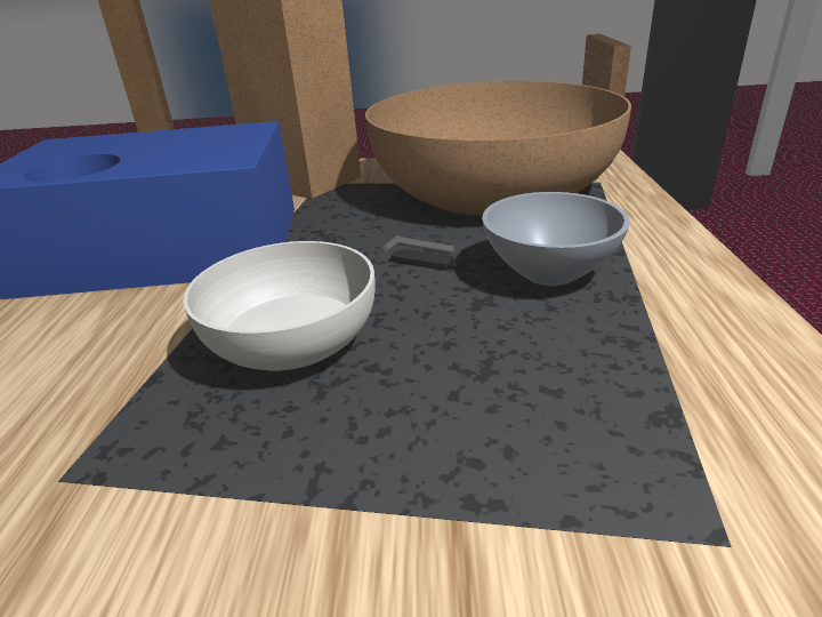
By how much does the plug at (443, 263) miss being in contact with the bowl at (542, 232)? 0.03 metres
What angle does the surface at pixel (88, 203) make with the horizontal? 90°
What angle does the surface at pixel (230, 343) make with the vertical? 5°
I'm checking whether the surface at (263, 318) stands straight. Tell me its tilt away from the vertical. 90°
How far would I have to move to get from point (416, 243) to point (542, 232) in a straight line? 0.08 metres
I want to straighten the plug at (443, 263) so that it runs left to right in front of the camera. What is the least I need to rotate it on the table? 24°
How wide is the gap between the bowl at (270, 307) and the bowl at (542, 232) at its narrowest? 0.07 metres
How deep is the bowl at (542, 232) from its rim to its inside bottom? 0.03 metres
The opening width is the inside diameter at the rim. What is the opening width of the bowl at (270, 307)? 0.09 metres
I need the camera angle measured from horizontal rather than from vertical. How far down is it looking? 31°
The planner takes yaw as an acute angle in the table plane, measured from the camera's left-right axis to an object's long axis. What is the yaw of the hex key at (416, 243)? 28°
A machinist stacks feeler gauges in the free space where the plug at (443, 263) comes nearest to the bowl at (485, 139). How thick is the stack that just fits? 0.05 metres
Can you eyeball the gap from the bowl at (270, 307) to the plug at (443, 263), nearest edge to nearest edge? 0.06 metres
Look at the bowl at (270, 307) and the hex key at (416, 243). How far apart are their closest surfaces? 0.07 metres
